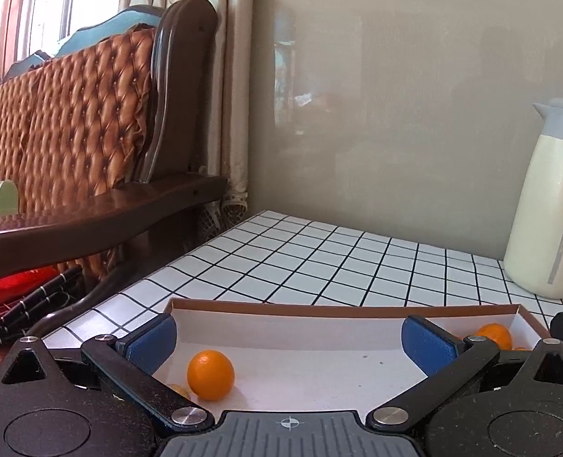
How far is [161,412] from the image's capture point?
6.1 cm

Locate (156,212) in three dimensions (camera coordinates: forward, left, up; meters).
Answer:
(0.467, 0.177, 0.023)

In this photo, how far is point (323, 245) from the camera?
1.685 ft

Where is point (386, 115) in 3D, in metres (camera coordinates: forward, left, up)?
(0.542, -0.176, 0.192)

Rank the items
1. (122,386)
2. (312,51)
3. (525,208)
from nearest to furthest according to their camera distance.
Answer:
(122,386) → (525,208) → (312,51)

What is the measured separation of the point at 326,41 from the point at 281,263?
40.0cm

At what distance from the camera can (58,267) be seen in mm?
554

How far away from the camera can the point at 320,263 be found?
45.8cm

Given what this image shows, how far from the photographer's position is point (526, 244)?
1.261 feet

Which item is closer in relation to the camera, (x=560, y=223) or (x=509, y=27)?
(x=560, y=223)

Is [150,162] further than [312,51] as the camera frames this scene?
No

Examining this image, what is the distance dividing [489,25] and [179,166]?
0.587m

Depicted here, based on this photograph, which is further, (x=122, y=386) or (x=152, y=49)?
(x=152, y=49)

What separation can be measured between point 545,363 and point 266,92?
2.079 ft

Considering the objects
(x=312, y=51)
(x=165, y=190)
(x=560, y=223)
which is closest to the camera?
(x=560, y=223)

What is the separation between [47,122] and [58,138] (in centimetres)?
9.0

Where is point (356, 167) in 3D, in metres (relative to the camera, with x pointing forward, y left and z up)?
(0.590, -0.131, 0.108)

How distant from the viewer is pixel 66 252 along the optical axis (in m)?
0.336

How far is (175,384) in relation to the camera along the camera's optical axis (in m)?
0.228

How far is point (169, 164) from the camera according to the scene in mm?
553

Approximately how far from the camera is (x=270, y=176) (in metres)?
0.668

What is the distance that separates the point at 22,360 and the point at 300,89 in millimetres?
607

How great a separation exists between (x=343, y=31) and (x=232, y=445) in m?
0.623
